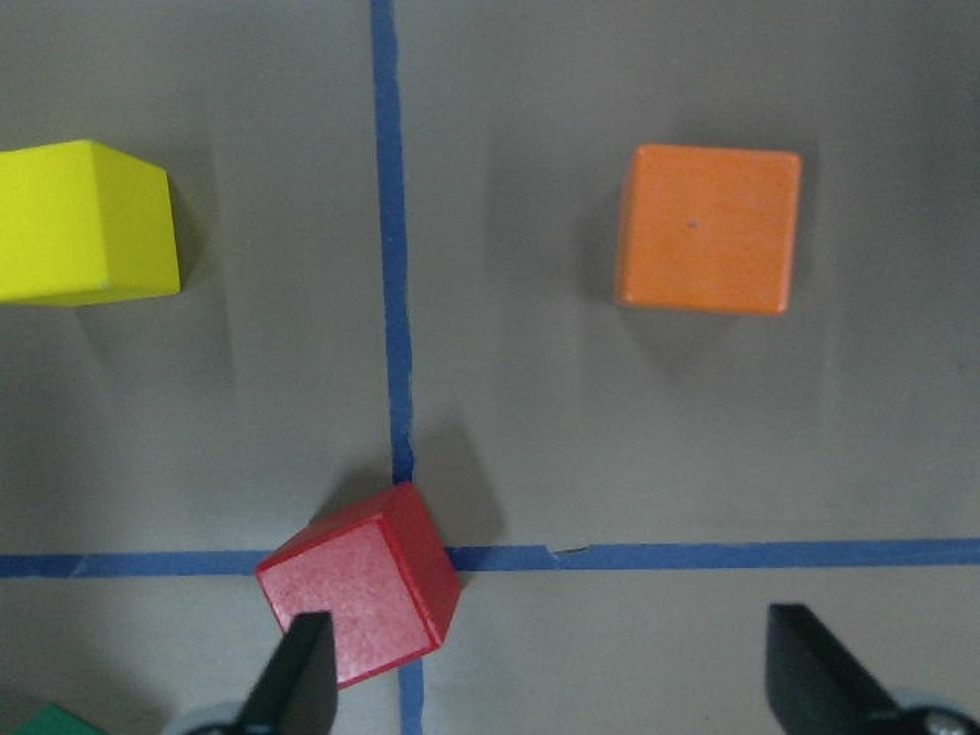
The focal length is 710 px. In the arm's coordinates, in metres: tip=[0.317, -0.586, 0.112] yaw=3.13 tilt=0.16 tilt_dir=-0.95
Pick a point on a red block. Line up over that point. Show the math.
Red block: at (372, 565)
Going straight down, the gripper lands at: (554, 522)
Offset right in the picture ≈ -0.058 m
Offset up in the picture ≈ -0.004 m
Picture right, in the arm's axes = (cos(yaw), sin(yaw)) = (cos(3.13), sin(3.13)) = (-1.000, 0.012)
Picture up, in the arm's axes = (-sin(yaw), cos(yaw)) = (-0.012, -1.000)
Move = offset right × picture right + offset up × picture up = -0.058 × (-1.000, 0.012) + (-0.004) × (-0.012, -1.000) = (0.058, 0.003) m
Goal = tip + move = (0.317, -0.586) + (0.058, 0.003) = (0.375, -0.583) m
Length of the move = √(0.058² + 0.003²) = 0.058 m
Lined up before moving (within 0.02 m)? 0.058 ≥ 0.02, so no
